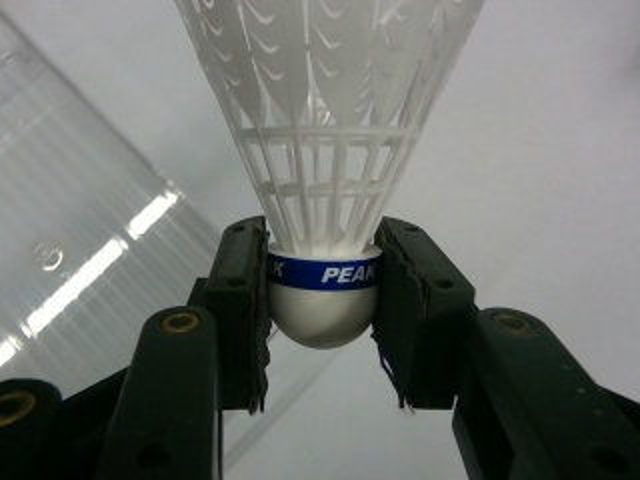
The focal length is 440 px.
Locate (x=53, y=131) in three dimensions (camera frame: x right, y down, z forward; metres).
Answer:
(-0.169, -0.069, 0.259)

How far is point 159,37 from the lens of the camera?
0.279 m

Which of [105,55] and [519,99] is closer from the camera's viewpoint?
[105,55]

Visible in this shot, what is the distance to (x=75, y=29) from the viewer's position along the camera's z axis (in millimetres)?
272

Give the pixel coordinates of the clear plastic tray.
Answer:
[7,241]

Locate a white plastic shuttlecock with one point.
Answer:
(327,151)

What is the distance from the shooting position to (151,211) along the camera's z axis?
260 mm

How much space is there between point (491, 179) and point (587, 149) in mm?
71

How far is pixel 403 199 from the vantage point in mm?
282

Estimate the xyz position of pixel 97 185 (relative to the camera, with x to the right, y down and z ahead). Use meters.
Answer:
(-0.139, -0.034, 0.258)

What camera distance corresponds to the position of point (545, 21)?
0.318m

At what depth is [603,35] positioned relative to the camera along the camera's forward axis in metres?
0.322

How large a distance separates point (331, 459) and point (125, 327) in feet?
0.465

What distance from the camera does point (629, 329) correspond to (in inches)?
11.20

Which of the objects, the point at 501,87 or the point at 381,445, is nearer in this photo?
the point at 381,445

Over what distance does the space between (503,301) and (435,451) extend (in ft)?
0.323

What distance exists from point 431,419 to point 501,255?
11.0 centimetres

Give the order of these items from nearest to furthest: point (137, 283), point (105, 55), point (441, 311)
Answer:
point (441, 311), point (137, 283), point (105, 55)

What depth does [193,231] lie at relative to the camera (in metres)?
0.261
